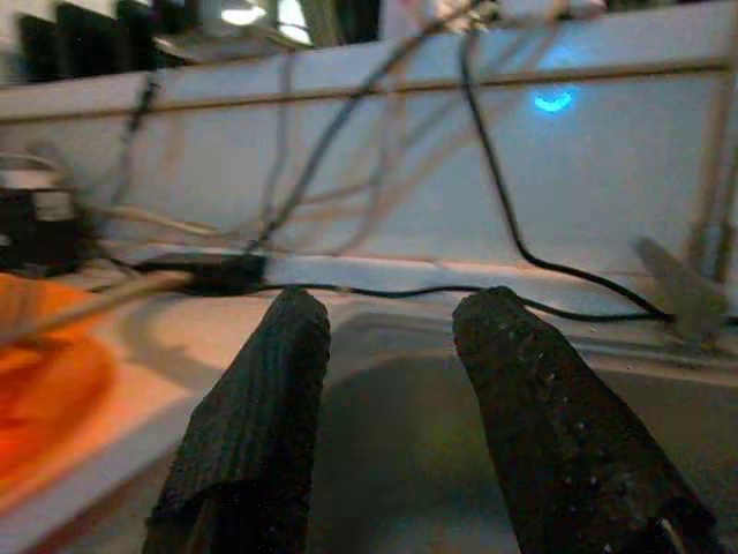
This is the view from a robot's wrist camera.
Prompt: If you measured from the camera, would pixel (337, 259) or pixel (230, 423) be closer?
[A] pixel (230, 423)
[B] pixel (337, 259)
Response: [A]

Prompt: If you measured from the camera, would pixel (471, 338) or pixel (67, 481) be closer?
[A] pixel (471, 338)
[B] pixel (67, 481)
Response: [A]

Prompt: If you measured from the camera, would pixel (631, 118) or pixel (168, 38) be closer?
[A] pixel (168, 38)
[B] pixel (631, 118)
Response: [B]

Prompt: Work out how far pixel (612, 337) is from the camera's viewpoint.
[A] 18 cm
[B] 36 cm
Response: [B]

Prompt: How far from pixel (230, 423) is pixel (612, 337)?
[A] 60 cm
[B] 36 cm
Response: [B]

